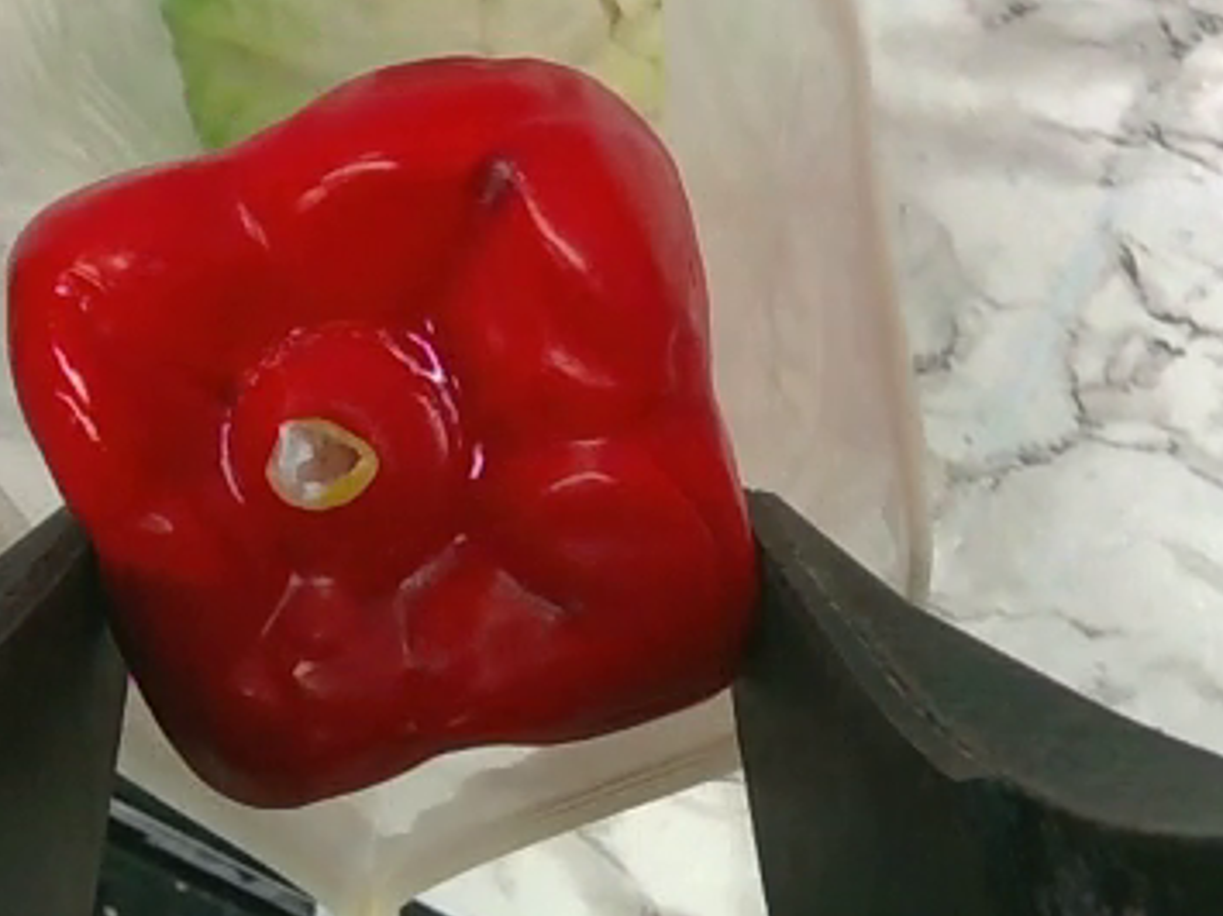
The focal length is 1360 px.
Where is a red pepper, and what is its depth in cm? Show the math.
Pixel: (360, 373)
Endpoints: (72, 507), (707, 348)
Size in the image = √((707 − 72)² + (507 − 348)²) = 655 px
Actual size ≈ 6.0 cm
Depth = focal length × actual size ÷ size in the image = 1360 × 6.0 ÷ 655 = 12.5 cm
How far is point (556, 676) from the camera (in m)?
0.123
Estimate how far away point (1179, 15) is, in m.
0.298
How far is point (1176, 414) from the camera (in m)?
0.315
